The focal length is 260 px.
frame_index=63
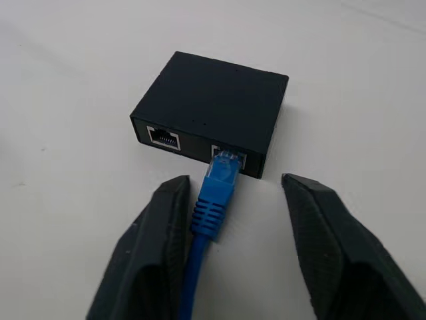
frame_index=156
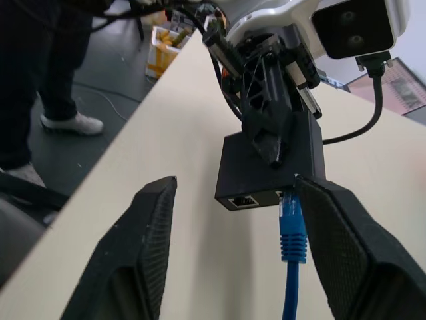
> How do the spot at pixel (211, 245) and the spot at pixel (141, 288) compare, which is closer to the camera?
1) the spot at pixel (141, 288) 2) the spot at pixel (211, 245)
1) the spot at pixel (141, 288)
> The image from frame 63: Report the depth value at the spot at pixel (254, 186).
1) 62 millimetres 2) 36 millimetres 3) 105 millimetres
3) 105 millimetres
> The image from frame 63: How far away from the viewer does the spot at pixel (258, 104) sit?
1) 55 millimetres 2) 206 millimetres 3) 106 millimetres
3) 106 millimetres
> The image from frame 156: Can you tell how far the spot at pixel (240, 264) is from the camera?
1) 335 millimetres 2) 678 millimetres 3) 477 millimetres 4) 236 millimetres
4) 236 millimetres
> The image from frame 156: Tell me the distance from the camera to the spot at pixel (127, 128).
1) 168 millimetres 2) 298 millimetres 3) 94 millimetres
2) 298 millimetres
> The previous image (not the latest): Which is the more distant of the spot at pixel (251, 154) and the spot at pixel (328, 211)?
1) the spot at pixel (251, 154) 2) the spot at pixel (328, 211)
1) the spot at pixel (251, 154)
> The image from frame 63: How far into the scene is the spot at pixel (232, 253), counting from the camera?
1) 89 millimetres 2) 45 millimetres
1) 89 millimetres
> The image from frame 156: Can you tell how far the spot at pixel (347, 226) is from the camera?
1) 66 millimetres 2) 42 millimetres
1) 66 millimetres
